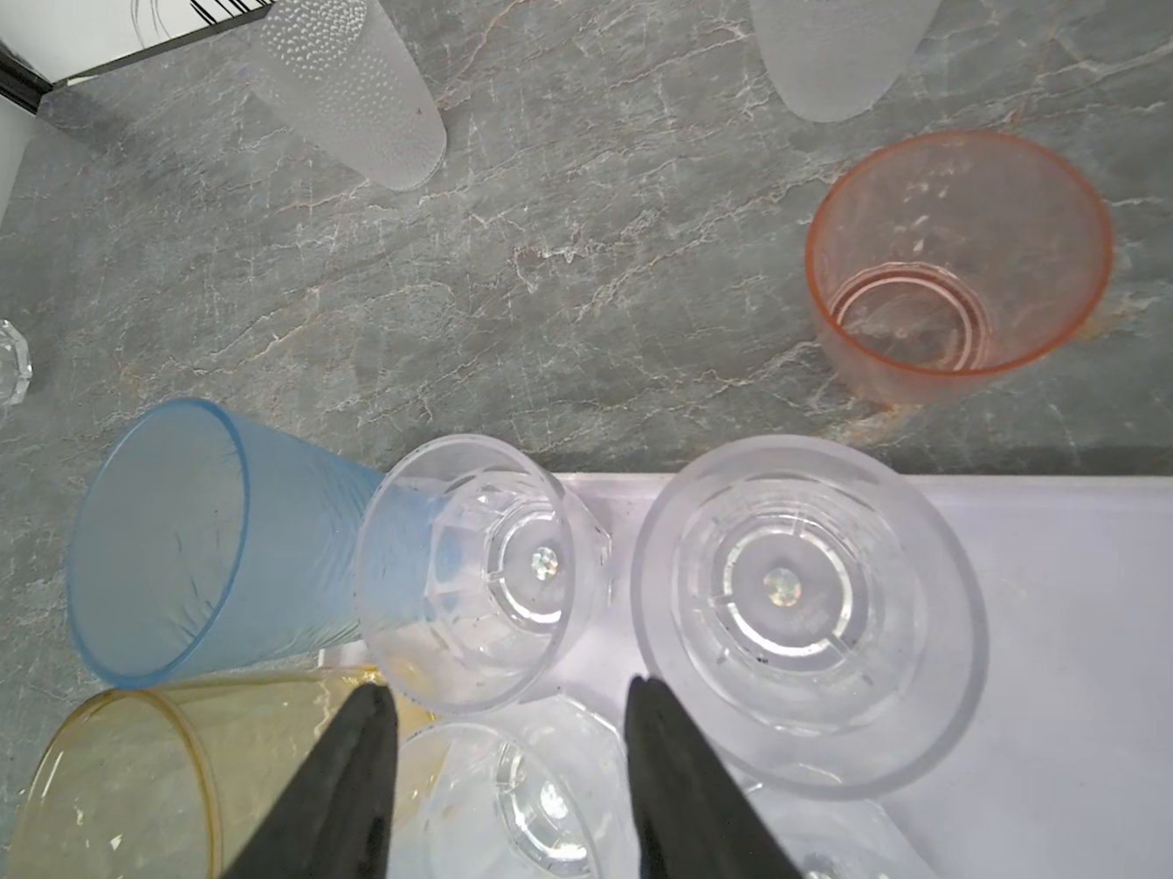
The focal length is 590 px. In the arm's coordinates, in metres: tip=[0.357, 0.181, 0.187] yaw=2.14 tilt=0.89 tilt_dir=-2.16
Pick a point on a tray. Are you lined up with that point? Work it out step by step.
Tray: pixel (1156, 761)
Where the gripper would land, going straight down: (633, 653)
Offset right in the image: about 0.138 m
Offset up in the image: about -0.030 m
Image right, in the arm's axes = (cos(yaw), sin(yaw)) = (cos(2.14), sin(2.14)) = (-0.539, 0.842)
Image up, in the arm's axes = (-sin(yaw), cos(yaw)) = (-0.842, -0.539)
Move = offset right * image right + offset up * image up = 0.138 * (-0.539, 0.842) + (-0.030) * (-0.842, -0.539) = (-0.049, 0.132) m
Goal = tip + move = (0.357, 0.181) + (-0.049, 0.132) = (0.308, 0.313) m
Distance to move = sqrt((-0.049)^2 + 0.132^2) = 0.141 m
Lined up (within 0.02 m)? 0.141 >= 0.02, so no
